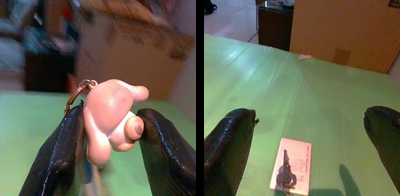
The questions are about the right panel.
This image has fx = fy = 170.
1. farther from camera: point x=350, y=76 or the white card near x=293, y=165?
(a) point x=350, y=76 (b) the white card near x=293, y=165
a
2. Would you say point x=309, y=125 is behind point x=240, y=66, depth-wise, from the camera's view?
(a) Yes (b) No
b
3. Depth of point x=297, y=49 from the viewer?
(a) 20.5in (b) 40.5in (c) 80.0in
a
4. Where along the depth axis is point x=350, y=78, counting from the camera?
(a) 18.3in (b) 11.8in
a
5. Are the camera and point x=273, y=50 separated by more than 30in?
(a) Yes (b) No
b
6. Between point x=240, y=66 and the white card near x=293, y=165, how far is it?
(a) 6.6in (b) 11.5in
b
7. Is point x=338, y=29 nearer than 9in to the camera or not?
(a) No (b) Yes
a
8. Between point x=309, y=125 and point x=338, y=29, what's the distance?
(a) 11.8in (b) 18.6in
a
